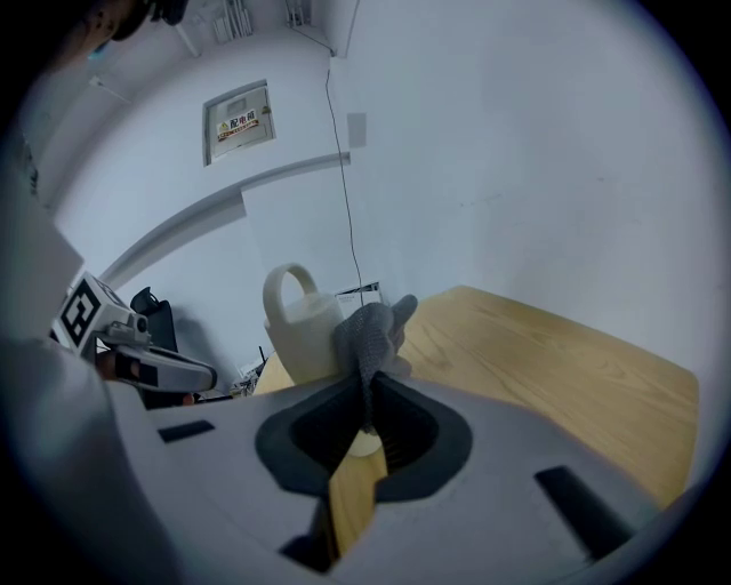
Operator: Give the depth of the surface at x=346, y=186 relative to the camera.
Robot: 91.3 cm
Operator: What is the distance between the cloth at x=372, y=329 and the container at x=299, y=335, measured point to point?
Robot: 4.6 cm
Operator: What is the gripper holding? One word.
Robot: Cloth
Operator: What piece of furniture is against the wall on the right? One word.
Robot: Table
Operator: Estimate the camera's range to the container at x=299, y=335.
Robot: 10.1 cm
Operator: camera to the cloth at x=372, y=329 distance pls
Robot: 10.6 cm
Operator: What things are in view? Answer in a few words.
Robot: White pitcher, grey cloth, wooden table, second gripper, wall panel
